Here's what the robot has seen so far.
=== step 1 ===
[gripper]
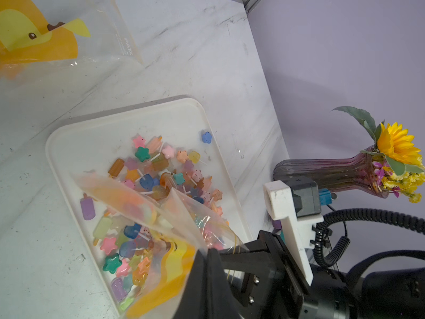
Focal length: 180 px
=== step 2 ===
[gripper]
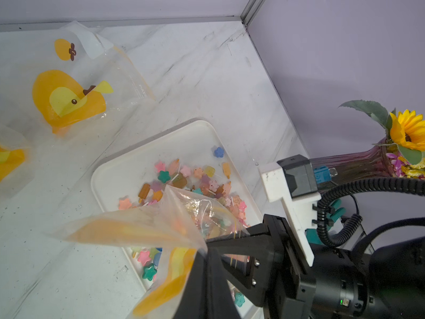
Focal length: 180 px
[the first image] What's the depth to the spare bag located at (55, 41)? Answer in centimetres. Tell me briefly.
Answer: About 21.5 cm.
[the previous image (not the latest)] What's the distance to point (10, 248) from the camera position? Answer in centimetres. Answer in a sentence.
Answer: Its depth is about 20.5 cm.
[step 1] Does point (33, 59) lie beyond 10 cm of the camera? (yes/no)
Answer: yes
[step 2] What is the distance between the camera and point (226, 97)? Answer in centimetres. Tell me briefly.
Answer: Approximately 47.9 cm.
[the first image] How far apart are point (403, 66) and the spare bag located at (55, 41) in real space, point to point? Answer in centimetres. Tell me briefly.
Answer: Best guess: 63.0 cm.
